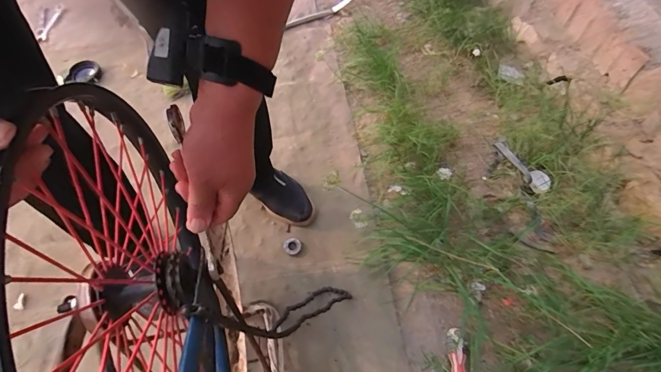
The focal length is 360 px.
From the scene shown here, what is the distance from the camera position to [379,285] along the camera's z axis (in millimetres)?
797

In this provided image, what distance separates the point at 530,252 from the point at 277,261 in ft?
1.93

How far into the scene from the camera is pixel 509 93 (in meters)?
1.05

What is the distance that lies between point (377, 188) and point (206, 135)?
658 mm

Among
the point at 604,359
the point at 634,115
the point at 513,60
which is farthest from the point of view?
the point at 513,60

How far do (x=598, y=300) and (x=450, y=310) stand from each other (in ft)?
0.98

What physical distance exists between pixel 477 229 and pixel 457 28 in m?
0.69

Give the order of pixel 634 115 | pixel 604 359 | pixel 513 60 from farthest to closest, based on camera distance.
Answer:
pixel 513 60 → pixel 634 115 → pixel 604 359

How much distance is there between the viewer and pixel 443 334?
0.75m

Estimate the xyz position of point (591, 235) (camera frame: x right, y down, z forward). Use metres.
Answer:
(0.589, 0.111, 0.809)

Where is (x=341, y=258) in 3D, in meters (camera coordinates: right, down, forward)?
(0.026, 0.172, 0.841)

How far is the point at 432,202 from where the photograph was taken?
83.1 cm

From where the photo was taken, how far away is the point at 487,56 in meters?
1.11

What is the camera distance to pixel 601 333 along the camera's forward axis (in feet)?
2.37

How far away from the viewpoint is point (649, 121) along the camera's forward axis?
768 mm

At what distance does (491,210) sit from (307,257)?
45.1 cm

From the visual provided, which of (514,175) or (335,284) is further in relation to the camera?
(514,175)

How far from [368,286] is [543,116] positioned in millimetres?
664

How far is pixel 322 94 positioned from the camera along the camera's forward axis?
1133 millimetres

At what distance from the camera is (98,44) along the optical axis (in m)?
1.19

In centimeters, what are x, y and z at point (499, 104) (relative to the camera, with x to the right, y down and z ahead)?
(49.6, -23.8, 105.5)

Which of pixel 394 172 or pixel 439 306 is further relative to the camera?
pixel 394 172
